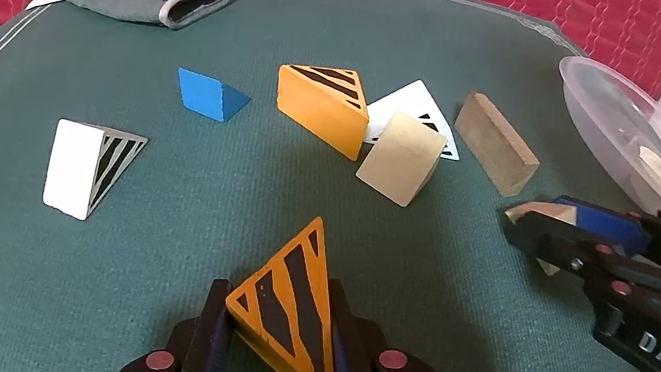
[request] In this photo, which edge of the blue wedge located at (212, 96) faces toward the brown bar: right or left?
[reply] right
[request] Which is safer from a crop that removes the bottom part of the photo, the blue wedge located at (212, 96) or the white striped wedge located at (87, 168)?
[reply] the blue wedge
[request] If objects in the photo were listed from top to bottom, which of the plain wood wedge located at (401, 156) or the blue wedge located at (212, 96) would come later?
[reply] the plain wood wedge
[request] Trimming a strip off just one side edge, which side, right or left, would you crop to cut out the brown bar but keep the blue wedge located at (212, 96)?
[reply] right
